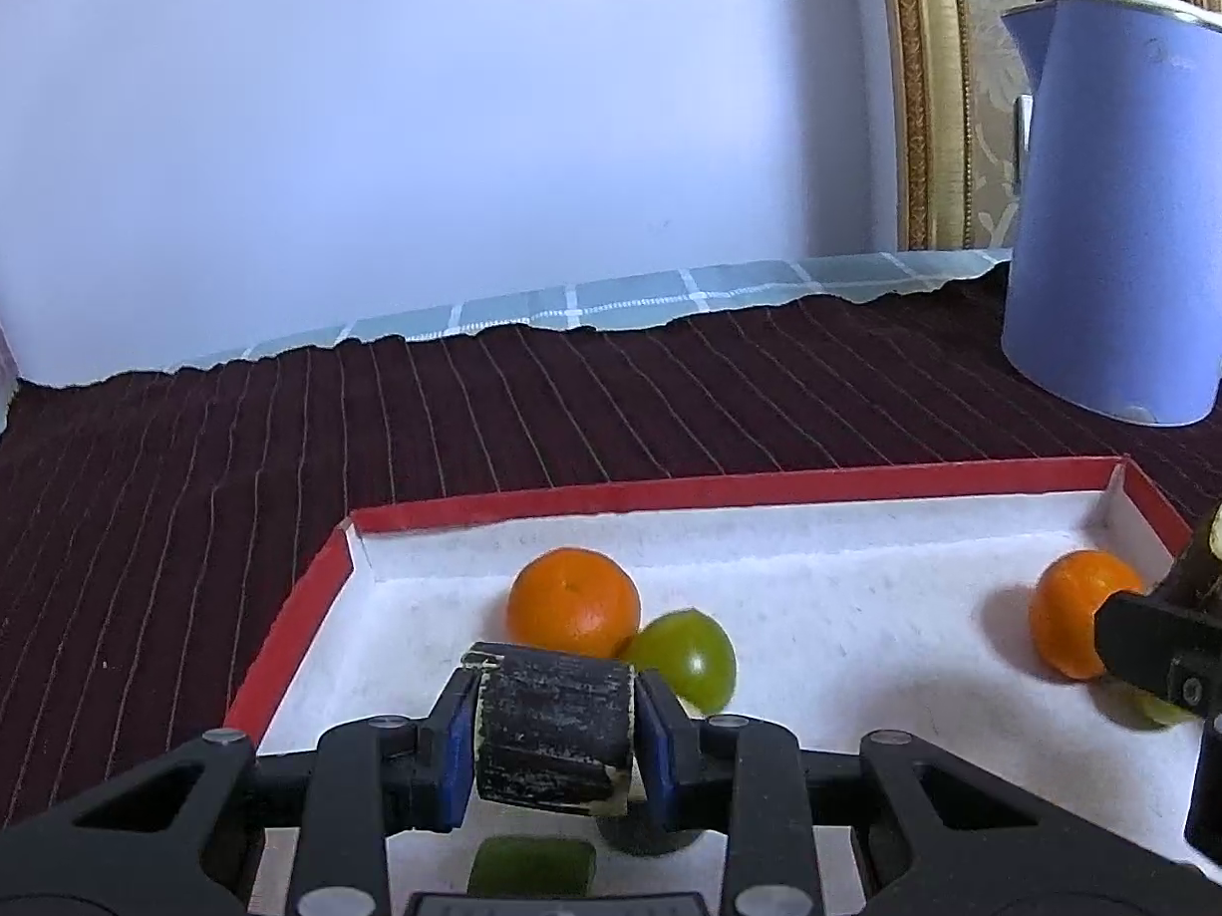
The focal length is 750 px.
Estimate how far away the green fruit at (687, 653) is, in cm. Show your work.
True size ≈ 3.3 cm
Edge pixels: (649, 623), (735, 692)
Apparent size = √((735 - 649)² + (692 - 623)²) = 110 px
Distance from the camera = focal length × true size / apparent size = 750 × 3.3 / 110 = 22.5 cm
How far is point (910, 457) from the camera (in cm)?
32.0
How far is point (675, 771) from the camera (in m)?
0.10
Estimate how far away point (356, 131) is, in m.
0.73
